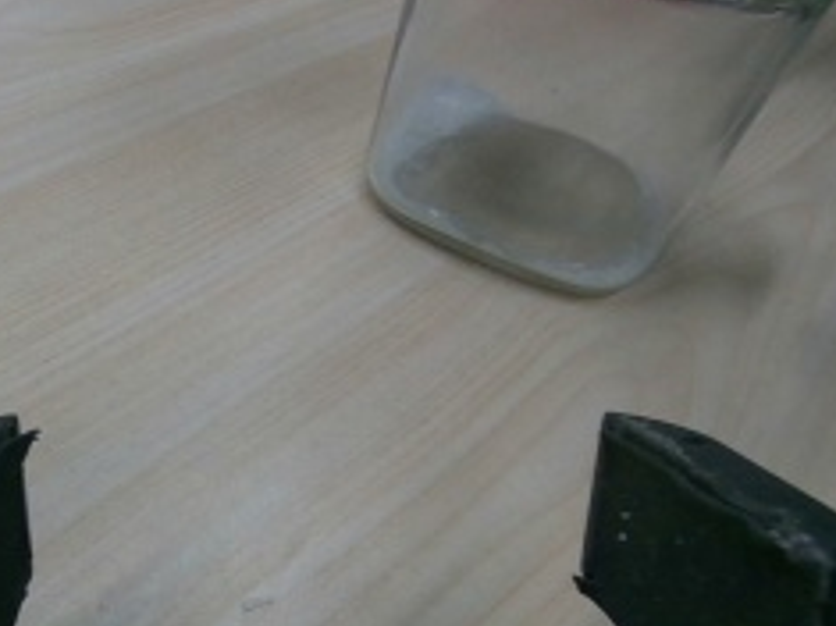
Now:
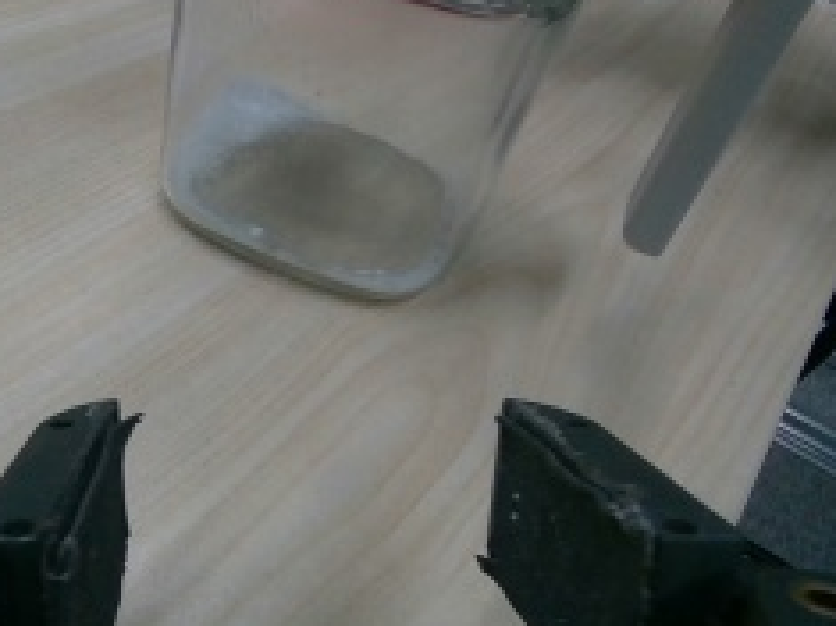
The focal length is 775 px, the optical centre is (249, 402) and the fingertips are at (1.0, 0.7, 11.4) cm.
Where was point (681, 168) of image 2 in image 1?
out of view
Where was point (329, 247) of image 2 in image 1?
[531, 240]
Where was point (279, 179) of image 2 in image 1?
[480, 173]
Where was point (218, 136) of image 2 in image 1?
[421, 130]
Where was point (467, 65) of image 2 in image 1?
[696, 63]
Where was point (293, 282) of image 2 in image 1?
[496, 274]
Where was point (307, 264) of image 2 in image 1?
[511, 257]
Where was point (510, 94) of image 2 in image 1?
[747, 94]
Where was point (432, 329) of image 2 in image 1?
[636, 324]
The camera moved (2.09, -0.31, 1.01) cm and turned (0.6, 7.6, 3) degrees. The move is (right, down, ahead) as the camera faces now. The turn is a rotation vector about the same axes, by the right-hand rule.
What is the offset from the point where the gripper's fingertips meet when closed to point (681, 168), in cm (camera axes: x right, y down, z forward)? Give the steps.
In image 1: out of view, so can't triangulate
Estimated depth ≈ 15.3 cm
Right of the camera = (x - centre x) × depth / focal length = (681 - 249) × 15.3 / 775 = 8.5 cm
Down from the camera = (y - centre y) × depth / focal length = (168 - 402) × 15.3 / 775 = -4.6 cm
From the fingertips = (right, down, depth) - fingertips = (8.5, -4.6, 15.3) - (1.0, 0.7, 11.4) = (7.5, -5.3, 3.9) cm
Is that point where the fingertips would close? no
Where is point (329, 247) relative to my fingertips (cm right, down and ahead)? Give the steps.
In image 1: (531, 240)
Lens distortion: small
Corrected for the turn = (531, 240) rotated by (-0.6, -7.6, -3) degrees = (411, 243)
Disparity in x = 411 - 329 = 82 px
Pixels from centre = 411 - 249 = 162 px
Depth = (focal length × move right - pixels from centre × move ahead) / disparity = (775 × 2.09 - 162 × 1.01) / 82 = (1619.75 - 163.62) / 82 = 1456.13 / 82 = 17.8 cm
Right of the camera = (x - centre x) × depth / focal length = (329 - 249) × 17.8 / 775 = 1.8 cm
Down from the camera = (y - centre y) × depth / focal length = (247 - 402) × 17.8 / 775 = -3.6 cm
From the fingertips = (right, down, depth) - fingertips = (1.8, -3.6, 17.8) - (1.0, 0.7, 11.4) = (0.8, -4.3, 6.4) cm
Is that point where the fingertips would close? no
